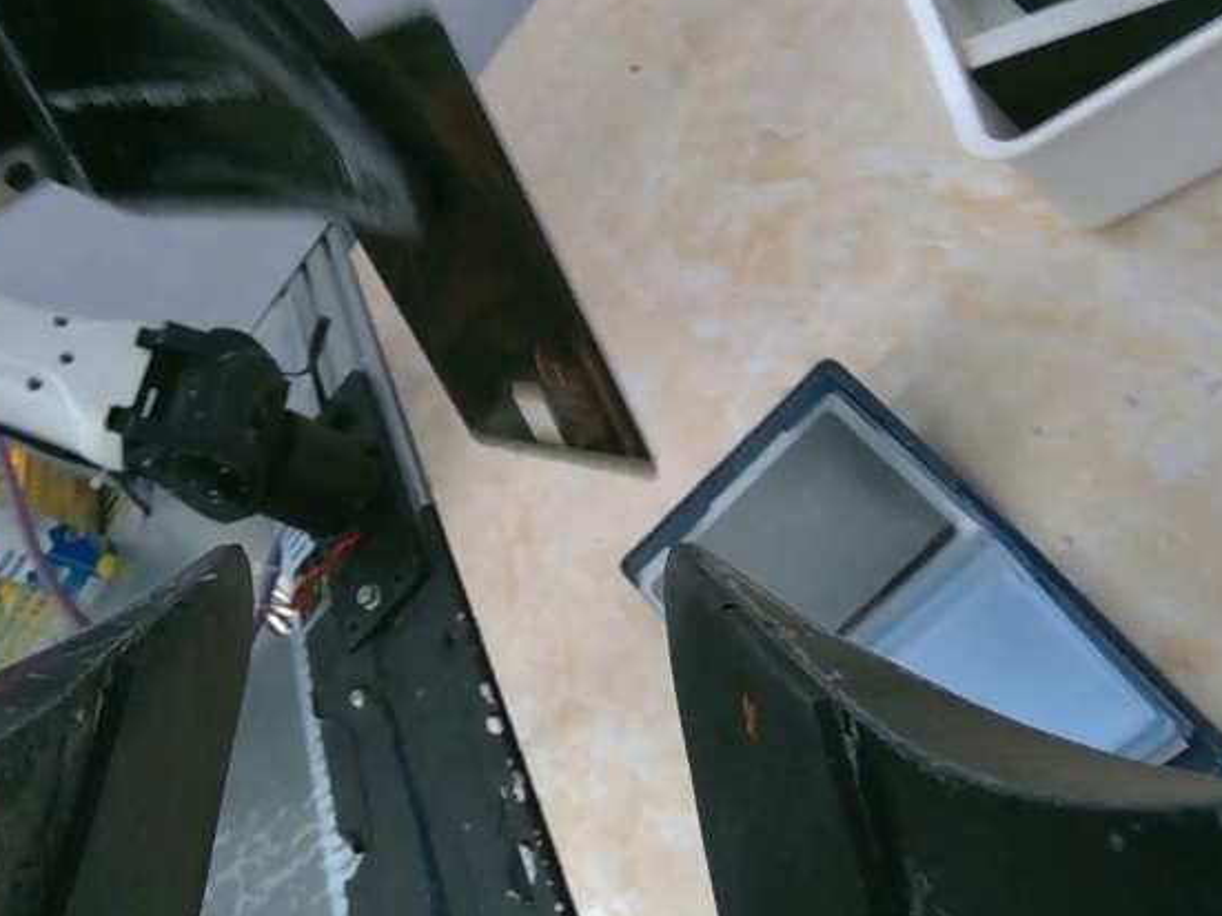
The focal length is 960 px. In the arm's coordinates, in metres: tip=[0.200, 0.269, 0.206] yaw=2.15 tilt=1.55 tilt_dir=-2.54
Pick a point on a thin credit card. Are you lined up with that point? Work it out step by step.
Thin credit card: pixel (473, 276)
Going straight down, the gripper lands at: (998, 818)
Offset right in the picture ≈ 0.015 m (measured in the arm's xy plane; from this camera angle, the point appears left of the landing spot)
Offset up in the picture ≈ 0.045 m
Picture right, in the arm's axes = (cos(yaw), sin(yaw)) = (cos(2.15), sin(2.15)) = (-0.547, 0.837)
Picture up, in the arm's axes = (-sin(yaw), cos(yaw)) = (-0.837, -0.547)
Move = offset right · picture right + offset up · picture up = 0.015 · (-0.547, 0.837) + 0.045 · (-0.837, -0.547) = (-0.046, -0.012) m
Goal = tip + move = (0.200, 0.269) + (-0.046, -0.012) = (0.154, 0.257) m
Distance to move = √((-0.046)² + (-0.012)²) = 0.048 m
Lined up (within 0.02 m)? 0.048 ≥ 0.02, so no
